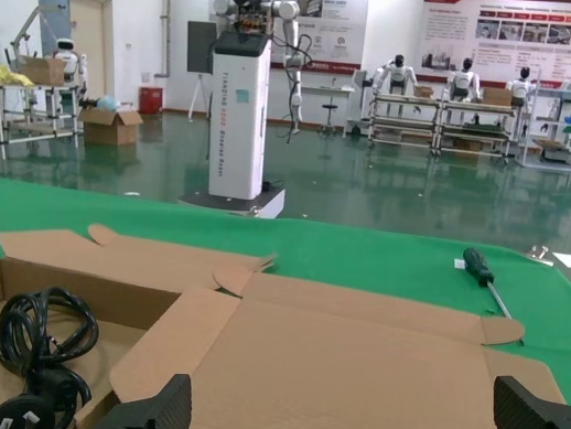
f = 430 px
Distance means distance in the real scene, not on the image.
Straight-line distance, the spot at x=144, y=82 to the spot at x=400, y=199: 5.09 metres.
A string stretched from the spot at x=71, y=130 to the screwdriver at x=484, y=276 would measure 5.47 metres.
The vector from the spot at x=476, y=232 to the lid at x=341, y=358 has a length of 3.20 metres.
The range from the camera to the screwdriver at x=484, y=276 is 0.61 metres.
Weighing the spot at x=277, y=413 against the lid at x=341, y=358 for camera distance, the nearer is the spot at x=277, y=413.
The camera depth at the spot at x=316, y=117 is 6.96 metres.
